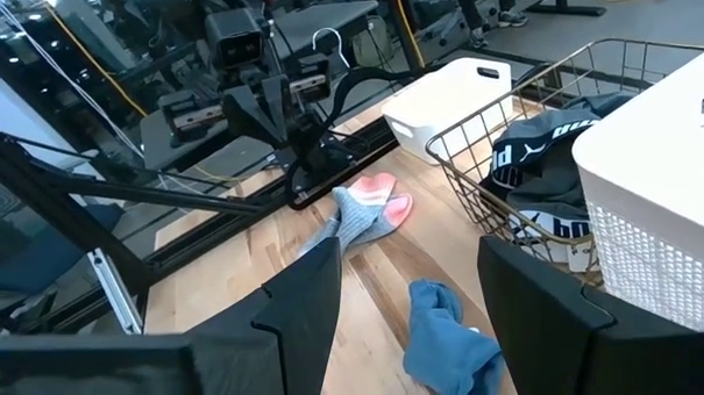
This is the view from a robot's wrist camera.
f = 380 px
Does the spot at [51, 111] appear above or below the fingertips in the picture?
above
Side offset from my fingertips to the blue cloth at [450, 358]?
right by 49 millimeters
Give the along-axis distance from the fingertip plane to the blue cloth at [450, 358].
149 millimeters
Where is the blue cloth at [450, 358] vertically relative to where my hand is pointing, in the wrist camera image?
down by 192 millimeters
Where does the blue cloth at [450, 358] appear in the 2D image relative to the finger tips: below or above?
below
